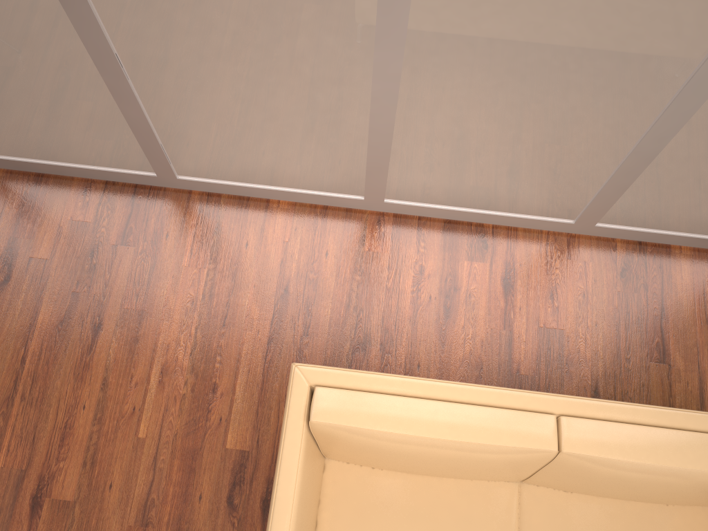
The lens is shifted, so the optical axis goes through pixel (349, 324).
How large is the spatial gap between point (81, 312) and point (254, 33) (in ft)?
5.26

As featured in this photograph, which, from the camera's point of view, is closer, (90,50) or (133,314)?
(90,50)

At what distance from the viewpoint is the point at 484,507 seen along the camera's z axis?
229 centimetres

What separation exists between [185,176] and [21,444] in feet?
4.74

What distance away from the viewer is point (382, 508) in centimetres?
227

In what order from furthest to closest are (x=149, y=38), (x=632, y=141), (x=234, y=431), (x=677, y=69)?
(x=234, y=431) > (x=632, y=141) > (x=149, y=38) > (x=677, y=69)

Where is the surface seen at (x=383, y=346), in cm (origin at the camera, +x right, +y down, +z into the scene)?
(16, 10, 288)

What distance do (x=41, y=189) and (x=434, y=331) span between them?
210 cm

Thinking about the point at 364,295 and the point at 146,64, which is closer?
the point at 146,64

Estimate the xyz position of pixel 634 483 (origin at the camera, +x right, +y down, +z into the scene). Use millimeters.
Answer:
(942, 526, 2019)

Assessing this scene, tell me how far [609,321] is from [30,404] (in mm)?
2733

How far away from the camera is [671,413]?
200cm

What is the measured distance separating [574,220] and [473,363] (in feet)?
2.78

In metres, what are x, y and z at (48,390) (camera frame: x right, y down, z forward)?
(-1.39, 0.30, 2.80)

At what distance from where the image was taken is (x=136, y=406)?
279 centimetres

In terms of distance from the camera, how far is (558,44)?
1.89 m

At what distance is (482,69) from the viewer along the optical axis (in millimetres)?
2031

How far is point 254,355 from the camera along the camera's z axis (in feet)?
9.39

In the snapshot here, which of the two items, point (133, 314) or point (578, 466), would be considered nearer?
point (578, 466)

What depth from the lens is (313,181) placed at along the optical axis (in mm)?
2868

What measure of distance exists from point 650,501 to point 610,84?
4.81 feet

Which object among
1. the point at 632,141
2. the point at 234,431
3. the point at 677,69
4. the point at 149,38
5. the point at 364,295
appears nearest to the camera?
the point at 677,69

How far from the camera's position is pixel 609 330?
9.56 feet
